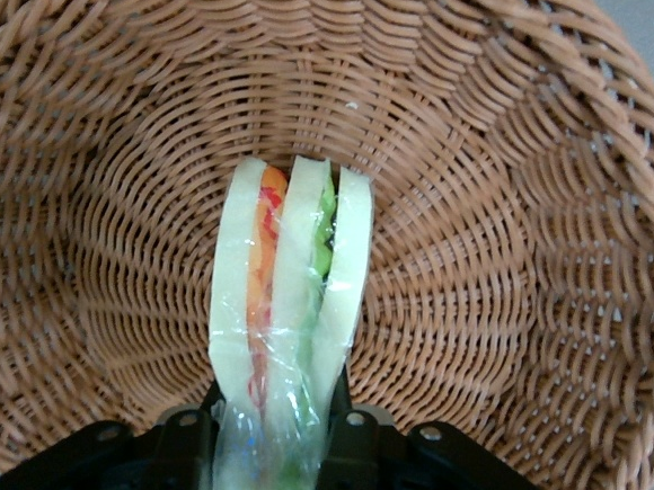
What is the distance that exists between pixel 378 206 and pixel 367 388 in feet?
0.29

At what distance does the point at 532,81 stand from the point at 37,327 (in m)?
0.23

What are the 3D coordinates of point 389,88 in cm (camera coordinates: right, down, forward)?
(2.4, -6.0, 16.7)

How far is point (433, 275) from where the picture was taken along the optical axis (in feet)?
0.60

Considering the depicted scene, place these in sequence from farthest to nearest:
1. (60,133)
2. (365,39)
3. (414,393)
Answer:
(414,393) → (60,133) → (365,39)

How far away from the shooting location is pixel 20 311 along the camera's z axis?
199 mm

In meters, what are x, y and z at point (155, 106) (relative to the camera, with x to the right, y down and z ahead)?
(-0.073, -0.058, 0.182)

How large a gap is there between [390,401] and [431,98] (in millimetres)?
137

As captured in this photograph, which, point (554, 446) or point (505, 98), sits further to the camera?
point (554, 446)

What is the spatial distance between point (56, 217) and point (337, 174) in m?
0.14

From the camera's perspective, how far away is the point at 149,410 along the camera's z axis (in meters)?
0.23

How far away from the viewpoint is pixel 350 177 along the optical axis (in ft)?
0.52

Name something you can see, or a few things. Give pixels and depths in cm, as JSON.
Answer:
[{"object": "sandwich", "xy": [292, 295], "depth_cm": 13.6}]

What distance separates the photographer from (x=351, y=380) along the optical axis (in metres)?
0.20

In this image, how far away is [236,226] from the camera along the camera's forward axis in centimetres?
14.1

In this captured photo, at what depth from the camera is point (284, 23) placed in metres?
0.16

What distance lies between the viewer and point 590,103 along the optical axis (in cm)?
12.4

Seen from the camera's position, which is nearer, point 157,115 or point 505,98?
point 505,98
